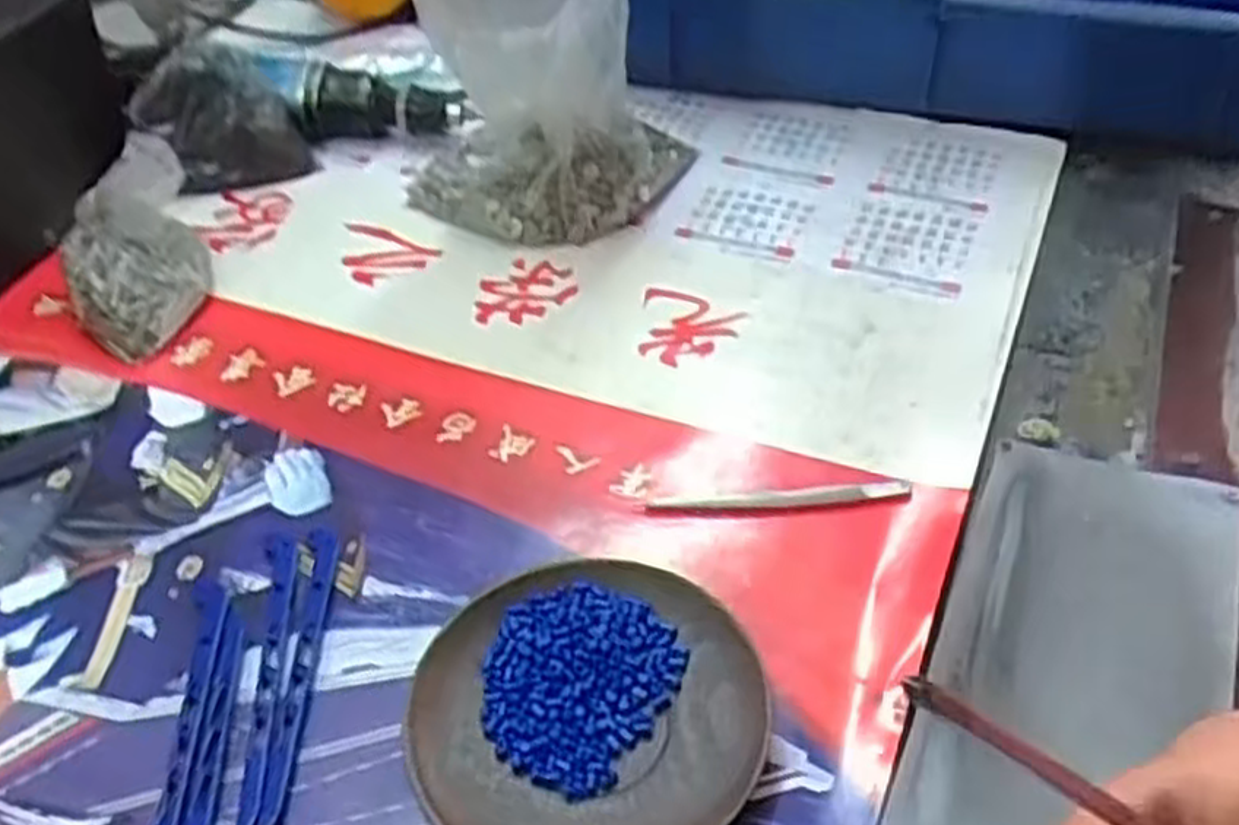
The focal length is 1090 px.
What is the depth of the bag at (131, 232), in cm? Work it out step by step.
Edges: (135, 131), (135, 363)
Actual span: about 10.7 cm
Span in pixels = 363 - 131 = 232 px
Distance from the camera = focal length * actual span / span in pixels = 1090 * 10.7 / 232 = 50.3 cm
